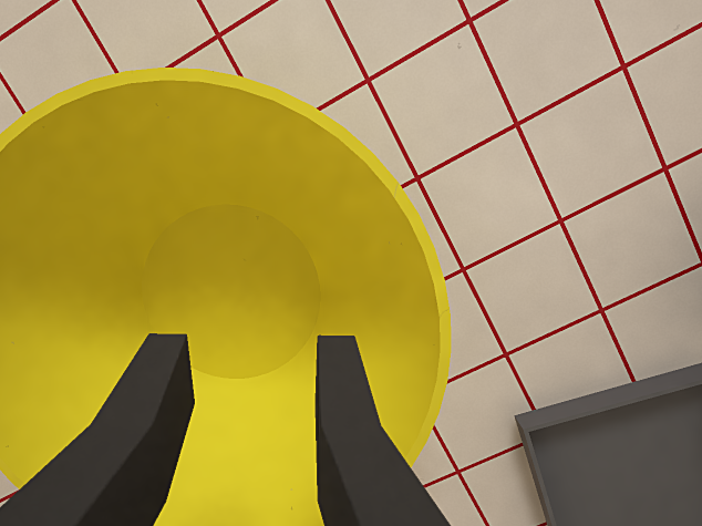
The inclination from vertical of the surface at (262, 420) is 40°.
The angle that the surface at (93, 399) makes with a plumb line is 35°.
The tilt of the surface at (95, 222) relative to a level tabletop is 52°.
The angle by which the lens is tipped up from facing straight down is 12°.
